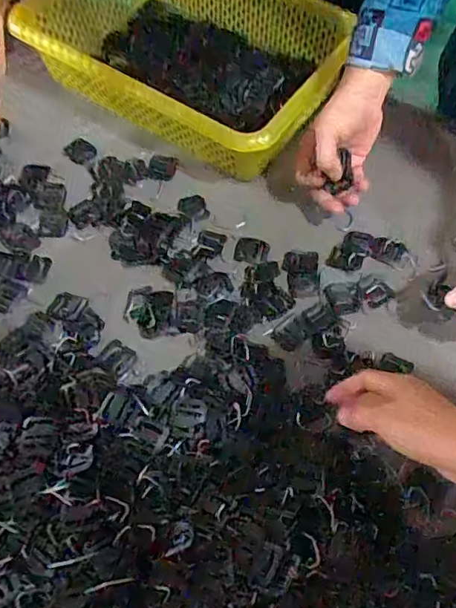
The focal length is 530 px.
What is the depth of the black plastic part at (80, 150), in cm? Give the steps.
Edge pixels: (67, 145), (93, 162)
Physical size ≈ 3.7 cm
Size in pixels = √((93 - 67)² + (162 - 145)²) = 31 px
Distance = focal length · physical size / size in pixels = 530 · 3.7 / 31 = 63.3 cm
